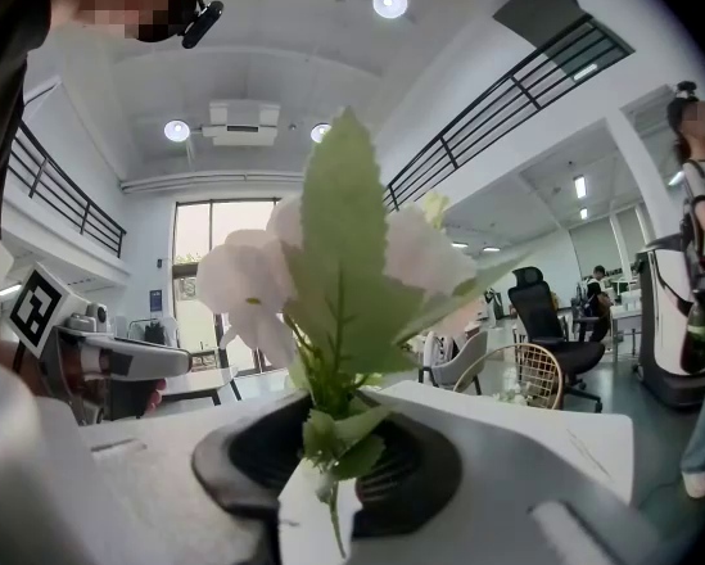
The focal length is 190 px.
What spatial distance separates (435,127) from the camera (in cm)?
285.4

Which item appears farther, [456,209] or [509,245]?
[509,245]

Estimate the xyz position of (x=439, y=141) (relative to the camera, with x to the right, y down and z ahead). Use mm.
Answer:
(1534, -2406, 2842)

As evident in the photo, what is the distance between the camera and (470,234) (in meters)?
4.528

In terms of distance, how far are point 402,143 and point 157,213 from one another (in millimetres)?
5694

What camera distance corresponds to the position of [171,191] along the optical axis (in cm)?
332.3

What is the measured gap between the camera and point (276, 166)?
4287mm

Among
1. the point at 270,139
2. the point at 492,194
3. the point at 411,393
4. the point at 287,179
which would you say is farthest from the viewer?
the point at 287,179

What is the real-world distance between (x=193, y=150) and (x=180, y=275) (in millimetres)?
2868

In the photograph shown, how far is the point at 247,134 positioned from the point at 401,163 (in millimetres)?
3322

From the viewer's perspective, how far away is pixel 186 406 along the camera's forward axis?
1.906 m

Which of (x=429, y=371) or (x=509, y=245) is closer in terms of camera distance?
(x=429, y=371)

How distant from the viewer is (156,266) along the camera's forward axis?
291.4 cm

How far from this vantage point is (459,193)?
2.620 meters

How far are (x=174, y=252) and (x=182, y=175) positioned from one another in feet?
5.950

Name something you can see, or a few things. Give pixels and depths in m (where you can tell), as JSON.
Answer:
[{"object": "blooms", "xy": [257, 275]}, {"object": "leafy stems", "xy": [334, 442], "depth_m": 0.081}]

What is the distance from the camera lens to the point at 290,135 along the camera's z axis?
13.149 ft

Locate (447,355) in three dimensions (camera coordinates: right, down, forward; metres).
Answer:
(0.627, 0.463, 1.164)
